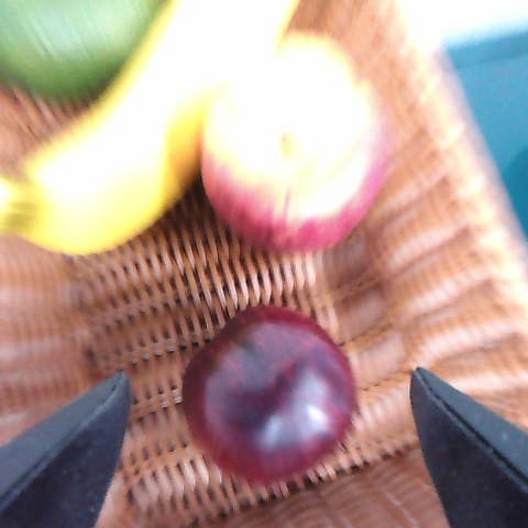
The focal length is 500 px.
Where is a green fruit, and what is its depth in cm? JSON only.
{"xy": [56, 37], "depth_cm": 19.3}
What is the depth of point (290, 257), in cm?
22.9
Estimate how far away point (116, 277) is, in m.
0.22
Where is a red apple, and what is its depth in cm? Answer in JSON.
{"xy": [292, 144], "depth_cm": 17.0}
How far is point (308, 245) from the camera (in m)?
0.18
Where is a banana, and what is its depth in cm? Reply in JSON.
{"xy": [100, 165], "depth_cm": 17.4}
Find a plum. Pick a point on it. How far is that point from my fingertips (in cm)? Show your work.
Where the fingertips would meet: pixel (276, 384), depth ≈ 12.3 cm
Plum: pixel (270, 394), depth ≈ 15.4 cm
Forward = object depth − fingertip depth = 15.4 − 12.3 = 3.1 cm
Right of the fingertips ≈ -0.2 cm
Down from the fingertips ≈ 1.1 cm
Distance = √(forward² + right² + down²) = √(3.1² + (-0.2)² + 1.1²) = 3.3 cm
